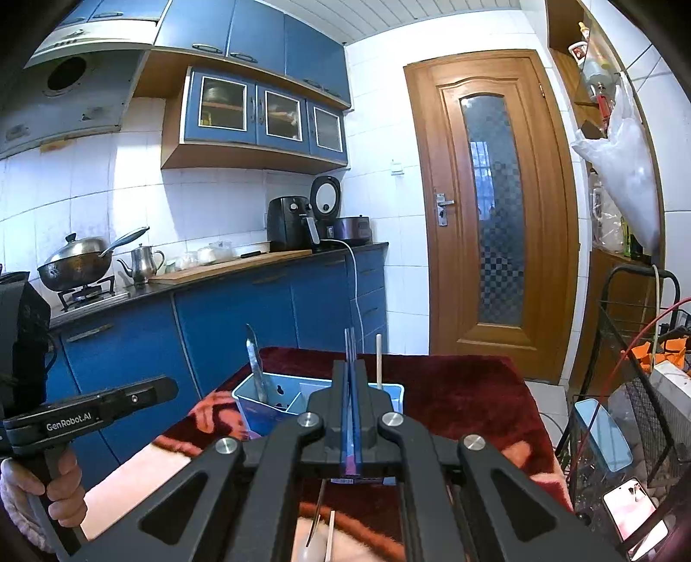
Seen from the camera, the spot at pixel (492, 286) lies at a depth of 1.3 m.
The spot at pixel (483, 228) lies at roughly 1.2 m from the camera.
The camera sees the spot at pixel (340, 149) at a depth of 1.5 m.
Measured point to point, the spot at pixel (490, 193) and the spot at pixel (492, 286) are 0.5 m apart.
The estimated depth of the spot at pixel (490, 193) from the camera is 1.2 m.
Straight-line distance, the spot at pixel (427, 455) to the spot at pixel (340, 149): 1.8 m.
